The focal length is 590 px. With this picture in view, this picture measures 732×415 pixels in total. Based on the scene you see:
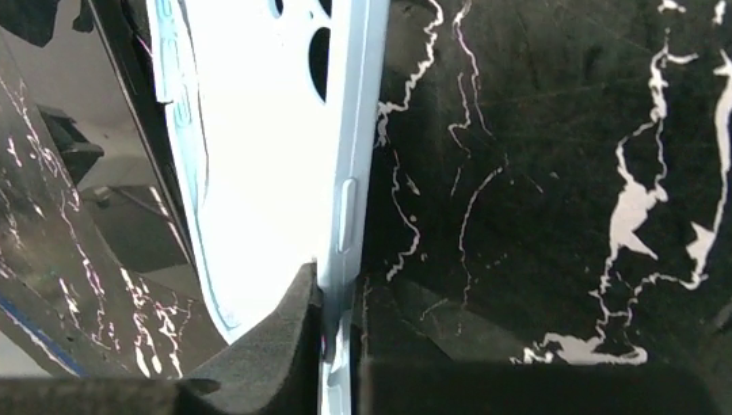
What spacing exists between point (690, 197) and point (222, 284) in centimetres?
14.4

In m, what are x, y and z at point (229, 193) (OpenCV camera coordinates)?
(-0.040, -0.004, 0.174)

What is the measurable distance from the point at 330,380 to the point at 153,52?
98 millimetres

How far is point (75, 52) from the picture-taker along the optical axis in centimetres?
19.6

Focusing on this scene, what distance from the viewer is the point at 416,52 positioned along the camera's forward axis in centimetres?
11.9

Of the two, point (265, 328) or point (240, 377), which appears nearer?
point (240, 377)

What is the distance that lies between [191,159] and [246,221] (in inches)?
1.00

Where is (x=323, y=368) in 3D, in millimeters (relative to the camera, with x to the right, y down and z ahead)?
(-10, 36, 133)

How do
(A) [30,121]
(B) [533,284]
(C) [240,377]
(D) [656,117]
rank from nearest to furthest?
(C) [240,377]
(D) [656,117]
(B) [533,284]
(A) [30,121]

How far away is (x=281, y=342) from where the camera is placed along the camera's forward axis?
0.305 ft

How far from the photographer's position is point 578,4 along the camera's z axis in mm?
96

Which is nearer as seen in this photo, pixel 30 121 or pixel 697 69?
pixel 697 69

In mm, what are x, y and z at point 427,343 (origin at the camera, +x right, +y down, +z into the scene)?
(10, 22, 94)

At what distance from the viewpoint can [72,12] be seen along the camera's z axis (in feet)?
0.599

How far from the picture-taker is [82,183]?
239 millimetres

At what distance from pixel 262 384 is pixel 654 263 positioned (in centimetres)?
7.8

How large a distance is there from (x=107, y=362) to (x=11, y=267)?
3.80 inches

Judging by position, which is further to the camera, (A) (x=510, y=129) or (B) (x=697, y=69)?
(A) (x=510, y=129)

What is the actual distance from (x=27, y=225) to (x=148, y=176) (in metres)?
0.165

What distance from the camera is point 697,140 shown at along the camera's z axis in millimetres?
95

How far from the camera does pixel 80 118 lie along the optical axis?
0.218 metres

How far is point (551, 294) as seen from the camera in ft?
0.425

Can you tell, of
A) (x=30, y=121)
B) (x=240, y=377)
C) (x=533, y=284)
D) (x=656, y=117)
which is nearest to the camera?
(x=240, y=377)
